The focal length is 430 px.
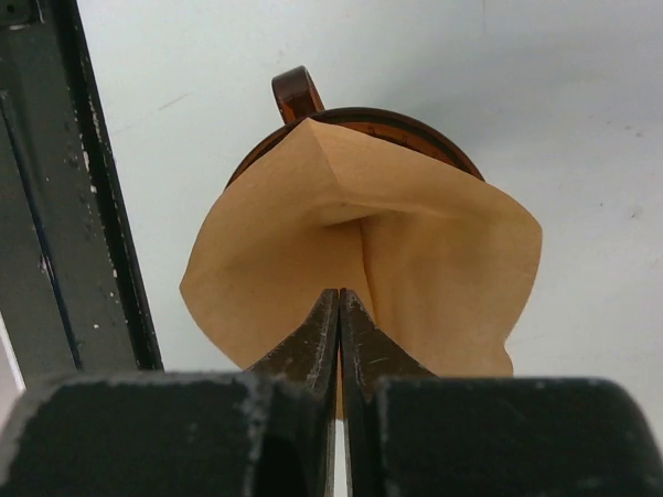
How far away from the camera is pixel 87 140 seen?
1.197ft

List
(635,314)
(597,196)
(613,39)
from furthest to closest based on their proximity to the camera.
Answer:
(635,314)
(597,196)
(613,39)

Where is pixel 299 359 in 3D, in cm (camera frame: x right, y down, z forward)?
(-0.6, 2.2, 8.4)

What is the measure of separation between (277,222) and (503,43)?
266 millimetres

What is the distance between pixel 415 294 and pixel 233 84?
26.1cm

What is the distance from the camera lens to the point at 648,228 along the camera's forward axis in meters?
0.347

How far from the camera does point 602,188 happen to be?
1.121 feet

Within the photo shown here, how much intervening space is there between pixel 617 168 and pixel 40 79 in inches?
18.51

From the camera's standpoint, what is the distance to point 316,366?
0.266 ft

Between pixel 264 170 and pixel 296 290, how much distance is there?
5.1 centimetres

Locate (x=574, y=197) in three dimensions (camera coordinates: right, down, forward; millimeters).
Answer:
(199, -41, 345)

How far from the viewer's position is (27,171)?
1.222 ft

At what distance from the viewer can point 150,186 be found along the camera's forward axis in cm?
37.1

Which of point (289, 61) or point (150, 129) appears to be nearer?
point (289, 61)

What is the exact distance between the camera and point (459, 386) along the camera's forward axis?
0.034 m

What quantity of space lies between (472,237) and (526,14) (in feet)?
0.852

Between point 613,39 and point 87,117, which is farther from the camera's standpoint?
point 87,117

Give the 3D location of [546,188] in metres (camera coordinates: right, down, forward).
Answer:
(0.176, -0.049, 0.345)

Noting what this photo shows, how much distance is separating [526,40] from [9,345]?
532 millimetres

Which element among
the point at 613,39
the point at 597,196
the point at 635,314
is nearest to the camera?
the point at 613,39

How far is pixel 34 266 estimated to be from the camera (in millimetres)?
394

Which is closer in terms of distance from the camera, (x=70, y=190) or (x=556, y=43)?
(x=556, y=43)

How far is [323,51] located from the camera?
1.086 ft
